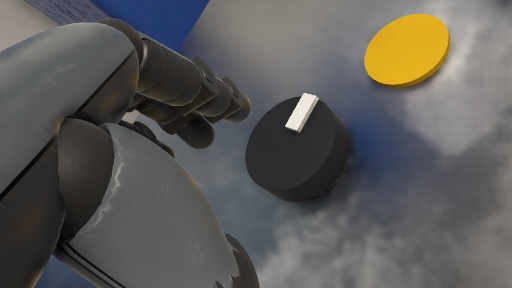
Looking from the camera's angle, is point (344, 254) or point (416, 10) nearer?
point (344, 254)

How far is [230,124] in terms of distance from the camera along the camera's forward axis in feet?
1.739

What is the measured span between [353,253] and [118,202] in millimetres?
311

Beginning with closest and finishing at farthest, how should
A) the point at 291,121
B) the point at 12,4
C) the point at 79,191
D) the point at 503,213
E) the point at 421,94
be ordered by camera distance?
1. the point at 79,191
2. the point at 503,213
3. the point at 421,94
4. the point at 291,121
5. the point at 12,4

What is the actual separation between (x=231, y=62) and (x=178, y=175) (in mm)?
504

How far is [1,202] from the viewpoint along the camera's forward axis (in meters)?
0.063

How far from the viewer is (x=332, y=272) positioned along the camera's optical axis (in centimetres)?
36.9

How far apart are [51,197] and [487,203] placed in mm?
322

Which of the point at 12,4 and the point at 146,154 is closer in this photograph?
the point at 146,154

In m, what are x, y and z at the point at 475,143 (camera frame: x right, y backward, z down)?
(0.171, -0.347, 0.000)

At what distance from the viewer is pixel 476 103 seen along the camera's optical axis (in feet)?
1.185

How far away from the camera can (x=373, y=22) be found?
1.536 ft

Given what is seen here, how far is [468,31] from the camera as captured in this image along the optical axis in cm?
39.6

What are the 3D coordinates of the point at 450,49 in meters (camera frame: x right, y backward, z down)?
(0.174, -0.398, -0.085)

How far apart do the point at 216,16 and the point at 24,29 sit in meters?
0.870

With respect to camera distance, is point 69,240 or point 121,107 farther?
point 121,107

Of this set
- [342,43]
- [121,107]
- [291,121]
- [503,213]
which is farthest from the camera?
[342,43]

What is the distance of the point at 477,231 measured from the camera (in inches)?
12.50

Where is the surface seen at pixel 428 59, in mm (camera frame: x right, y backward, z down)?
(155, -400, -76)

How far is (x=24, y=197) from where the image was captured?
6.7 cm

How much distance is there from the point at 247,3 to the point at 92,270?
58.3 centimetres

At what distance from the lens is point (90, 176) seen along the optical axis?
0.267 ft

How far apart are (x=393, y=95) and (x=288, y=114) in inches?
3.94
